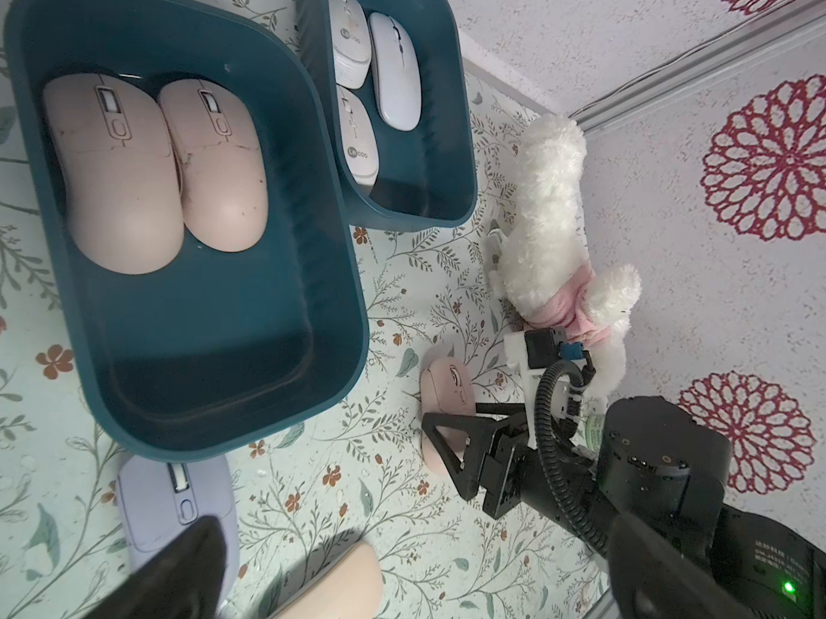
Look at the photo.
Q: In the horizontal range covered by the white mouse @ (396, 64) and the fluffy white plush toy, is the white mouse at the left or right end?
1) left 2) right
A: 1
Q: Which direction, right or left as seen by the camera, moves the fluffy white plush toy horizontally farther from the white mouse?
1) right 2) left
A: 1
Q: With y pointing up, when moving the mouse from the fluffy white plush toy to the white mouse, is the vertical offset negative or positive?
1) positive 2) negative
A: 1
